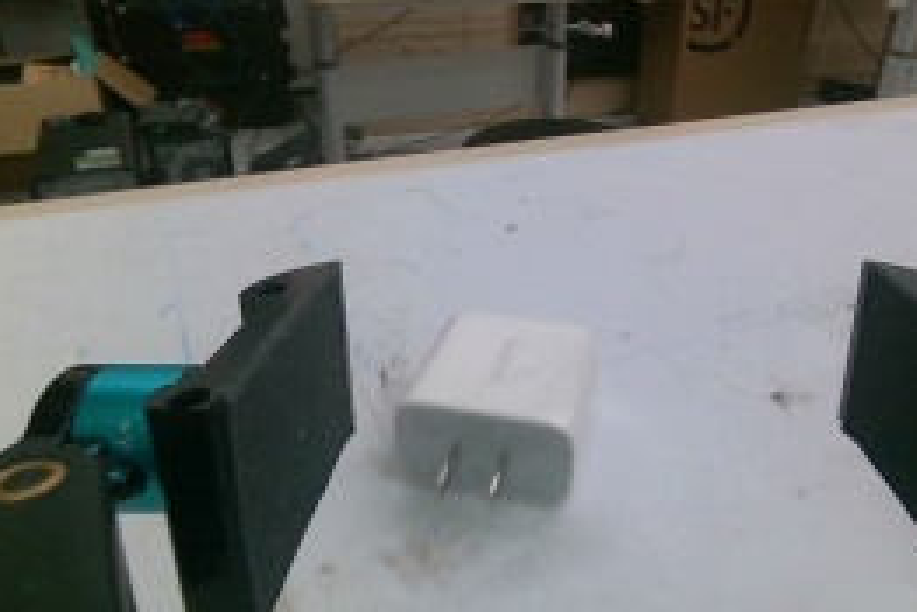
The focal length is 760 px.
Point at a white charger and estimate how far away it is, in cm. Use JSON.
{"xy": [491, 410], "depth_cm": 18.9}
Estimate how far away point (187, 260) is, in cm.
31.9
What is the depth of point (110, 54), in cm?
248.6
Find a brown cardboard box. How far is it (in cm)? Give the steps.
Pixel: (726, 36)
Edge pixels: (642, 29), (810, 29)
Apparent span = 810 − 642 = 168 px
Physical span ≈ 60.0 cm
Depth = focal length × physical span ÷ apparent span = 760 × 60.0 ÷ 168 = 271.4 cm
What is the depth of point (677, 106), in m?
2.670
